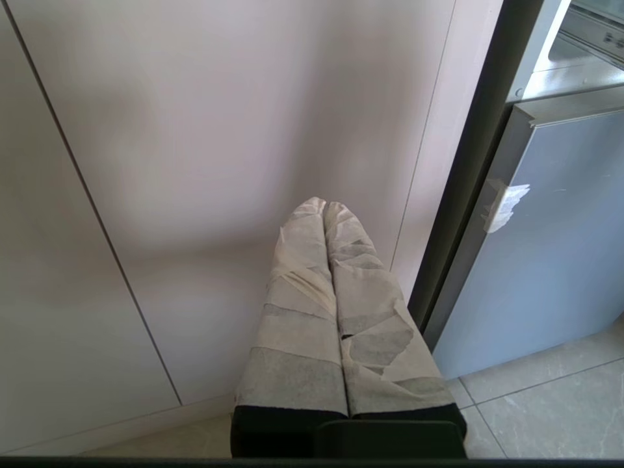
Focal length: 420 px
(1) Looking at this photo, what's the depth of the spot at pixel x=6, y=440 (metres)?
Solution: It's about 0.824 metres away.
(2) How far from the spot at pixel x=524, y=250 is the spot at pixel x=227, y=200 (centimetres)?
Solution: About 53.0 centimetres apart.
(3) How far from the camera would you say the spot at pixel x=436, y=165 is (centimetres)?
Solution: Roughly 67.0 centimetres.
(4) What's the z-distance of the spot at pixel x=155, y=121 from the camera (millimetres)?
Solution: It's roughly 463 millimetres from the lens.
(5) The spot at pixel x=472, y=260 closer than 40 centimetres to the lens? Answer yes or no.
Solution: No.
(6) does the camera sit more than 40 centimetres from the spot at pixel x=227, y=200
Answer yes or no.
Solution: Yes.
